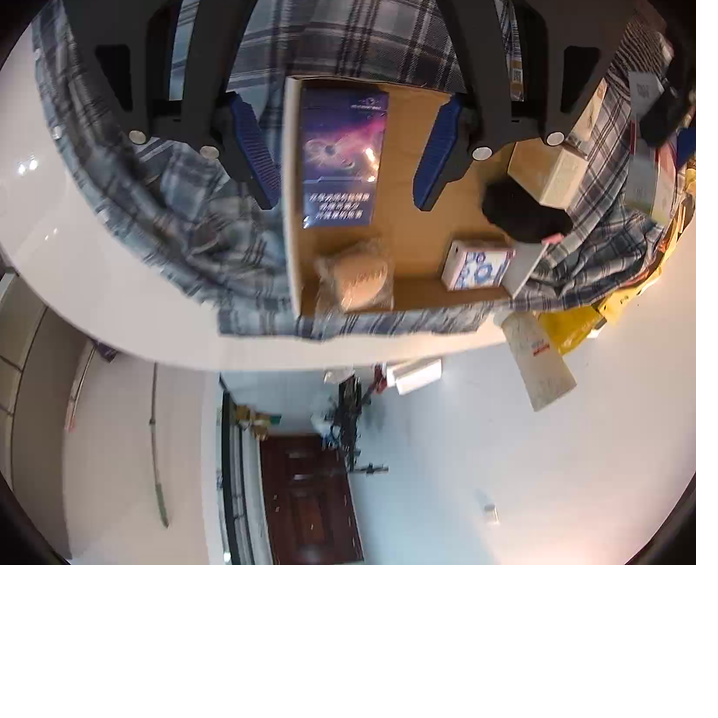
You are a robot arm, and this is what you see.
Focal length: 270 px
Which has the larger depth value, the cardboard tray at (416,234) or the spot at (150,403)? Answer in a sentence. Of the cardboard tray at (416,234) and the spot at (150,403), the one farther from the camera is the spot at (150,403).
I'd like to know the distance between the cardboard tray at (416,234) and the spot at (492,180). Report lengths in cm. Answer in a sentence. The direct distance between the cardboard tray at (416,234) and the spot at (492,180) works out to 8.7 centimeters.
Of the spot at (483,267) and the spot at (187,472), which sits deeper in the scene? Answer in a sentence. For the spot at (483,267) versus the spot at (187,472), the deeper object is the spot at (187,472).
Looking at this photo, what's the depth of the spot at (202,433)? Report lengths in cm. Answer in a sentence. The photo places the spot at (202,433) at a depth of 99.6 centimeters.
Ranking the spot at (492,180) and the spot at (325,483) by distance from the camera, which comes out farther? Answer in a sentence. Of the spot at (492,180) and the spot at (325,483), the more remote from the camera is the spot at (325,483).
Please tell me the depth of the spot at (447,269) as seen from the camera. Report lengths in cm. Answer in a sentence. The spot at (447,269) is at a depth of 25.6 centimeters.
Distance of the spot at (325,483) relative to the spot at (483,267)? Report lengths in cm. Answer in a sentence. Taking depth into account, the spot at (483,267) and the spot at (325,483) are 397.1 centimeters apart.
